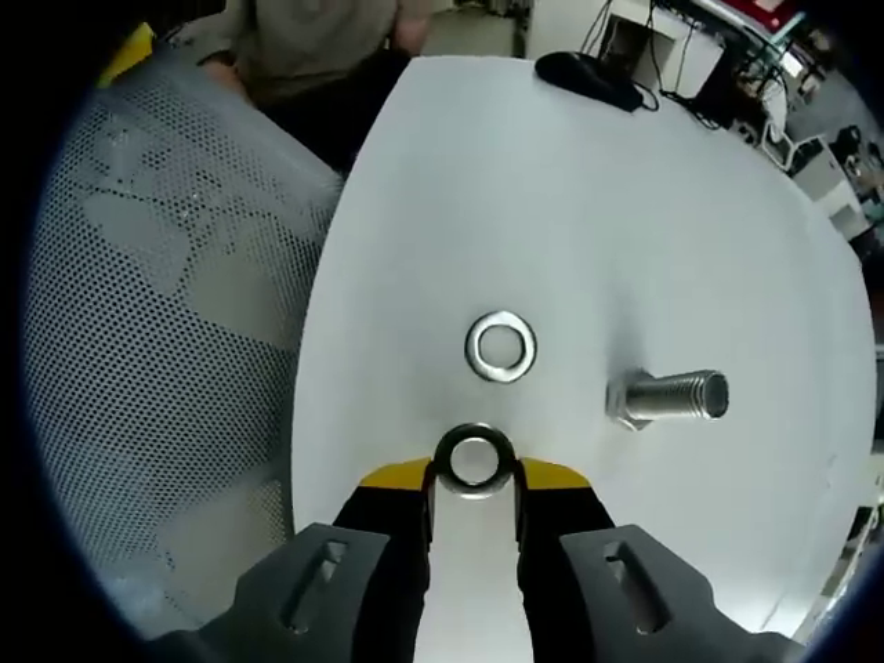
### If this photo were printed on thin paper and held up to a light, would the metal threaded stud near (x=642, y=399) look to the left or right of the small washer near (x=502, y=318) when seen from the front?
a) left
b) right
b

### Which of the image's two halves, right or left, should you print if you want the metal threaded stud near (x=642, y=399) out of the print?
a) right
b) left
b

